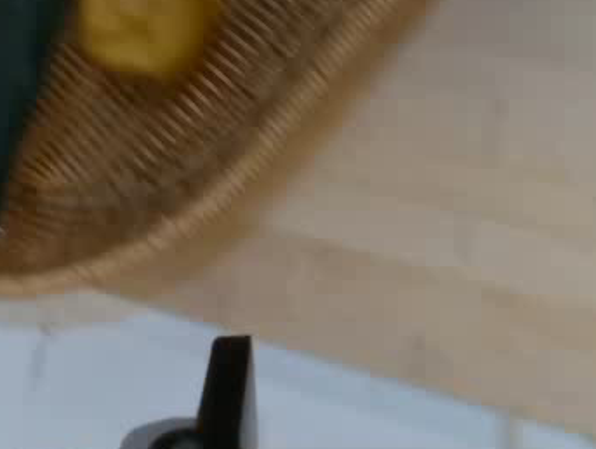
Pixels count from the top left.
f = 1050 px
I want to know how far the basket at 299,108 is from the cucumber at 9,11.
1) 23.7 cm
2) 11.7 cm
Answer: 2)
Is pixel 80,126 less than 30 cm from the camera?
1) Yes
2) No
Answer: 2)
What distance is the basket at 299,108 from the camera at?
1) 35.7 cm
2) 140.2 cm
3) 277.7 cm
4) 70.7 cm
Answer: 1)
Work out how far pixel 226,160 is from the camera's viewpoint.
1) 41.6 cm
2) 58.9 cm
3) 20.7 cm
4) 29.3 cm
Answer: 1)
